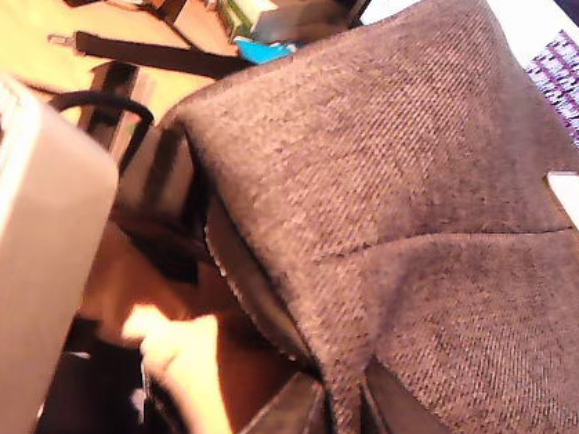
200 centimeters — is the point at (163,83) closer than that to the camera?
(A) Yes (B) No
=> A
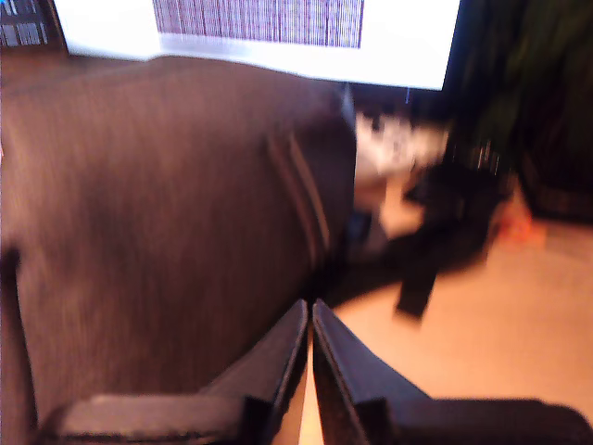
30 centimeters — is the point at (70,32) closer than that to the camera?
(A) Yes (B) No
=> B
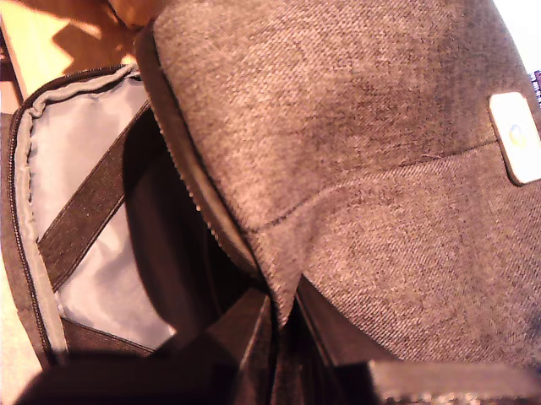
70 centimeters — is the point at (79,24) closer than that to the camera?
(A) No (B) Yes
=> B
